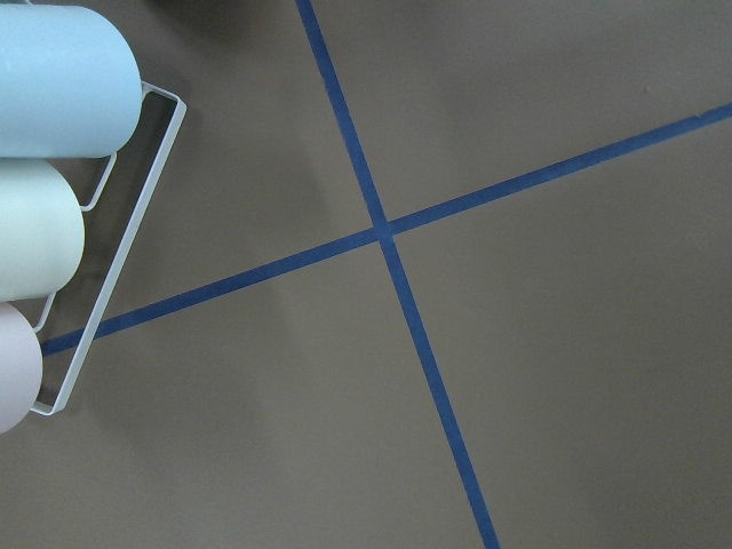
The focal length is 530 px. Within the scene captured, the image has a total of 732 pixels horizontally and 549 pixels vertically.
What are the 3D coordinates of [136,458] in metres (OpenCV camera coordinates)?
(-0.159, 0.125, 0.368)

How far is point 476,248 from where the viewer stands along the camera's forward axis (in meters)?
0.37

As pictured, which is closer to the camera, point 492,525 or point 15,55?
point 15,55

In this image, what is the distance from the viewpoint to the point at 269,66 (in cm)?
37.1

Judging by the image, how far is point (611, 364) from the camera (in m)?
0.37

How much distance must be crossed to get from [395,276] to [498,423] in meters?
0.12

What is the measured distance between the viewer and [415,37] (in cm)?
37.2

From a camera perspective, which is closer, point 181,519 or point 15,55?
point 15,55

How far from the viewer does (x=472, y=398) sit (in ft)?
1.22

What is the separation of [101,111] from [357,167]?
6.51 inches

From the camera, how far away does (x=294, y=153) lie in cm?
37.0

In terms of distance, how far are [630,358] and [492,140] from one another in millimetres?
181

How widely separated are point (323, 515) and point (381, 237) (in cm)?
19.7

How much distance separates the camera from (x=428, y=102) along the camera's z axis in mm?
372

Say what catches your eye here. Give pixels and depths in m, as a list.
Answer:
- rack (157, 161): 0.361 m

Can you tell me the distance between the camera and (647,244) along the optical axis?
0.37 metres

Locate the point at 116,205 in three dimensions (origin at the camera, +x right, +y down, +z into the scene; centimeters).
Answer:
(-17.3, -5.0, 36.7)
